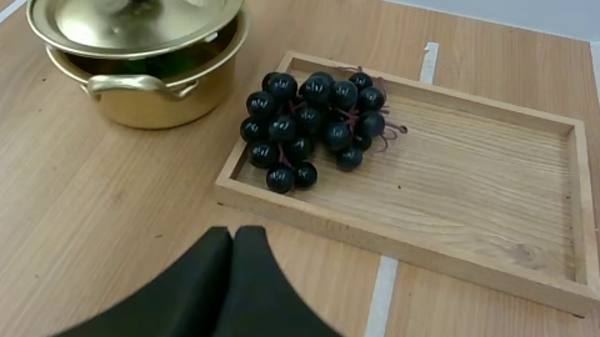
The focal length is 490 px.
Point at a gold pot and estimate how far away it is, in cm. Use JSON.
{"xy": [100, 36], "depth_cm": 35.9}
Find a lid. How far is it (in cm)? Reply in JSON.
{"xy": [80, 13], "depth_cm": 37.9}
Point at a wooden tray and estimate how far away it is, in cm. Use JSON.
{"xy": [478, 199], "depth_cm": 36.4}
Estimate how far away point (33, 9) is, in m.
0.37
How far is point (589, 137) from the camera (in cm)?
41.8
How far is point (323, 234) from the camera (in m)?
0.35
